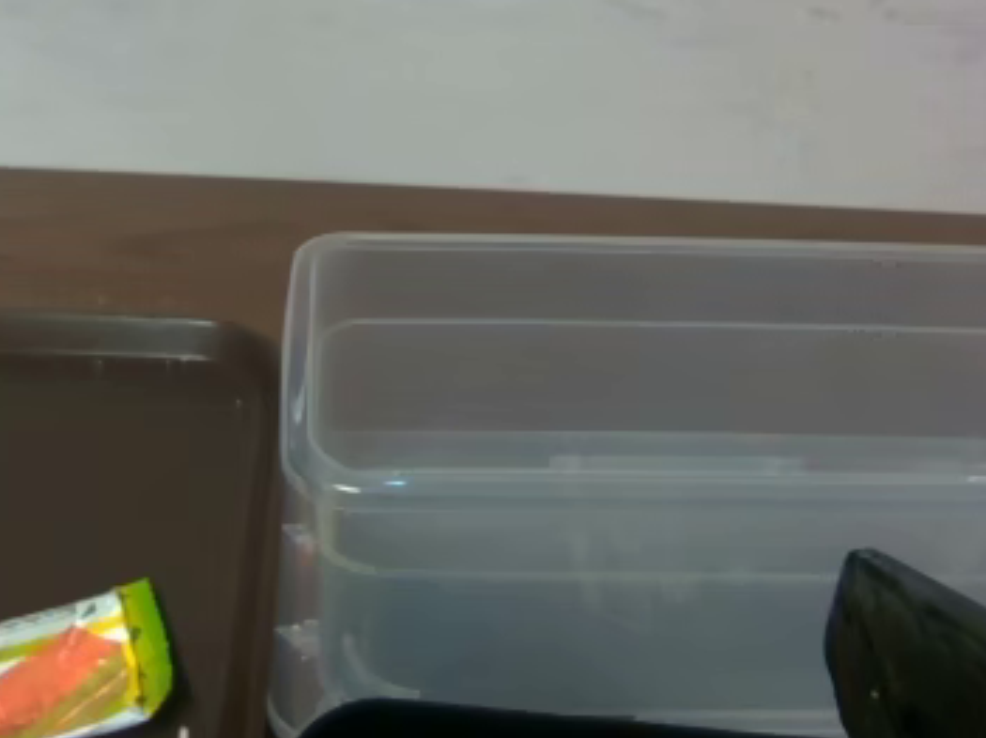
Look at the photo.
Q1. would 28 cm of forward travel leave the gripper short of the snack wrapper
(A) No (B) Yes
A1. (A)

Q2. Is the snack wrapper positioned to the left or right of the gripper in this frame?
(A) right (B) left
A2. (B)

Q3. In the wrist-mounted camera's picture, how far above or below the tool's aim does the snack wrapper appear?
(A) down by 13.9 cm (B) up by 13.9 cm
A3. (A)

